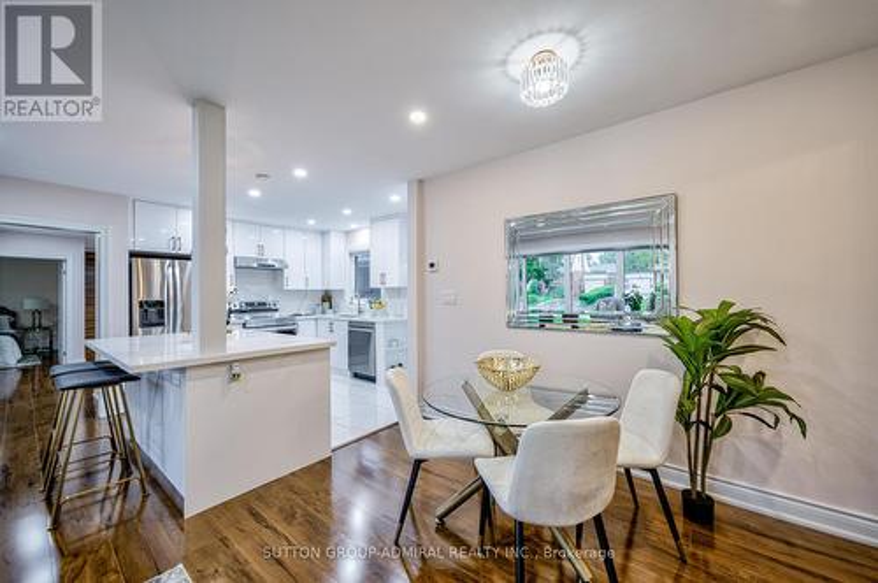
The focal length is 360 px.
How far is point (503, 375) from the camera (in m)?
2.047
